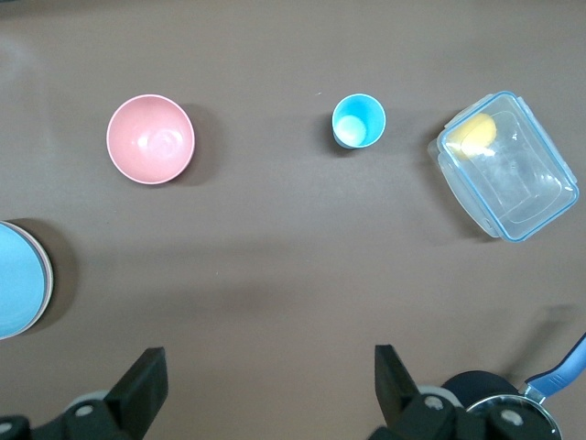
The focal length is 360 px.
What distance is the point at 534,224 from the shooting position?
0.530 metres

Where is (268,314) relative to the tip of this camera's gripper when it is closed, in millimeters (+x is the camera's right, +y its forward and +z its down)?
(-34, 440, 99)

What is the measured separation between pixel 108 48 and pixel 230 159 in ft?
0.895

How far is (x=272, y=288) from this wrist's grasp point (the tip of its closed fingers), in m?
0.442

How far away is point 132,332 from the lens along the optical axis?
607 millimetres

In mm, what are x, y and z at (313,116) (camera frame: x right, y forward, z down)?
(30, 588, -174)

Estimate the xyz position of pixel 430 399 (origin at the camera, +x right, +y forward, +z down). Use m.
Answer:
(0.041, 0.105, 0.053)

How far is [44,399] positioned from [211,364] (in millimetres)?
301

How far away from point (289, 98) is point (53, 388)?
645mm

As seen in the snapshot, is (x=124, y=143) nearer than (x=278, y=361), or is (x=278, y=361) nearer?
(x=124, y=143)

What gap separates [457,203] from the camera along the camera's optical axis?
59.7 centimetres

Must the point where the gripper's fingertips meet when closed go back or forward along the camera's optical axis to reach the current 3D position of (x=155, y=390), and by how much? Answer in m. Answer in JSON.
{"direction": "back", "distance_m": 0.027}

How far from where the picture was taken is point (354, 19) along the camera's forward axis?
0.579m

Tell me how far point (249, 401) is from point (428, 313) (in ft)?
1.132

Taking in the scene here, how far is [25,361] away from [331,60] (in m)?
0.735

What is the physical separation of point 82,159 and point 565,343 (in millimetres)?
884

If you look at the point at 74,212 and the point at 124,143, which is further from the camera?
the point at 74,212

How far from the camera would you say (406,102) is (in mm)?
587

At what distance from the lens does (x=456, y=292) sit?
0.604m

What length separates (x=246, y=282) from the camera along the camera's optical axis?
60.1 cm

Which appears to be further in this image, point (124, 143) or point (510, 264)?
point (510, 264)

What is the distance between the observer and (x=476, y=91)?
23.06 inches

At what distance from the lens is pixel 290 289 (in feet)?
1.975

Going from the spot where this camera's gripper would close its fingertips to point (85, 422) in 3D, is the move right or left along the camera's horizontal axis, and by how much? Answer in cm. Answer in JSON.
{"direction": "left", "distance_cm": 4.8}

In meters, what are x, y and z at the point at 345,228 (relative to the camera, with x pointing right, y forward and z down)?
(0.085, 0.598, 0.012)
